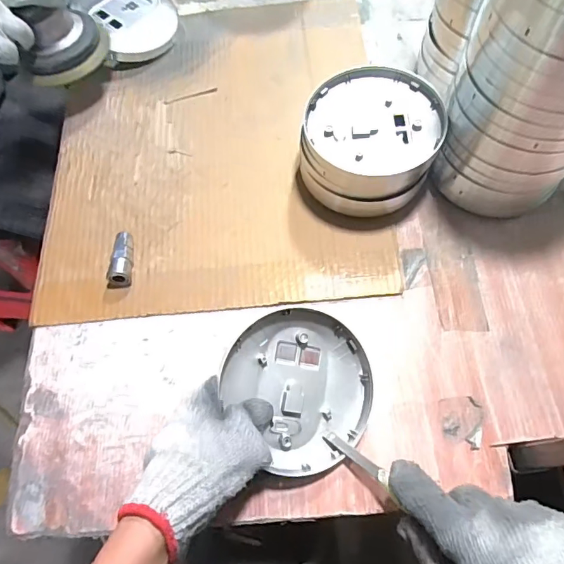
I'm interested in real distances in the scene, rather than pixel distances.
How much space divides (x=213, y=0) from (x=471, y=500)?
0.67m

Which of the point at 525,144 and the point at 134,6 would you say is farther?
the point at 134,6

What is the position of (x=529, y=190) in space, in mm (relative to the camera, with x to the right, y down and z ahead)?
(244, -90, 453)

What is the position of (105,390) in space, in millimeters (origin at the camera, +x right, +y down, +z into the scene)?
(-166, 102, 433)

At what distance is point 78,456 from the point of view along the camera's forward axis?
41.1 cm

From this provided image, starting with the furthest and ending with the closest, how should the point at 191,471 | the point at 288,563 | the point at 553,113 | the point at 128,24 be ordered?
1. the point at 128,24
2. the point at 288,563
3. the point at 553,113
4. the point at 191,471

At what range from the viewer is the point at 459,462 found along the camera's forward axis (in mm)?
396

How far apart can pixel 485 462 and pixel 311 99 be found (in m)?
0.38

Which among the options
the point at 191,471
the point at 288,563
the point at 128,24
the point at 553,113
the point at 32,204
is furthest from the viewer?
the point at 32,204

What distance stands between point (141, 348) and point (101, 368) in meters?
0.04

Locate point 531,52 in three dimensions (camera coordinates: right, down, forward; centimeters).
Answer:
(18.6, -17.1, 34.2)

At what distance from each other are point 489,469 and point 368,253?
0.734 feet

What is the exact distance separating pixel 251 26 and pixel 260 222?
0.30 meters

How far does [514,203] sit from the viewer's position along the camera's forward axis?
1.533 feet

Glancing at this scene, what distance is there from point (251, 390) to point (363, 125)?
0.923ft

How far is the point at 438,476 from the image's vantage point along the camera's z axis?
0.39 meters

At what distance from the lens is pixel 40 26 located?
1.640 feet

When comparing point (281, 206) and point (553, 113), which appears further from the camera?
point (281, 206)

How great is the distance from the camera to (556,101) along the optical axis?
1.214 ft

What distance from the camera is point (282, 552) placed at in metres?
0.46

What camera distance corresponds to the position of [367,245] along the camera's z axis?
1.565ft

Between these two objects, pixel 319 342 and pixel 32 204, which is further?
pixel 32 204

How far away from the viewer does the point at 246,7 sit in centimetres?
62.7
